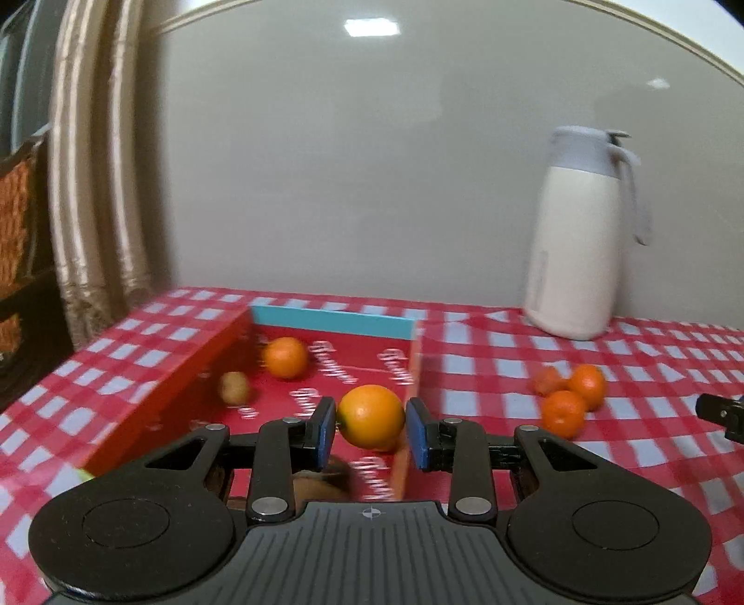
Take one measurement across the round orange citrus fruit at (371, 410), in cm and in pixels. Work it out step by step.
True size ≈ 2.8 cm
Edge pixels: (364, 449), (376, 385)
Size in the image = sqrt((376 - 364)^2 + (449 - 385)^2) = 65 px
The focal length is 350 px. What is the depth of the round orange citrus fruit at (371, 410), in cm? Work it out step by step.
Distance = focal length * true size / size in the image = 350 * 2.8 / 65 = 15.1 cm
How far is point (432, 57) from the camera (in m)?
0.390
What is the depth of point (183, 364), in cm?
22.8
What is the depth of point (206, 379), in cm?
25.6
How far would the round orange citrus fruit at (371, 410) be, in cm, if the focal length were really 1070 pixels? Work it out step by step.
Distance = focal length * true size / size in the image = 1070 * 2.8 / 65 = 46.1 cm
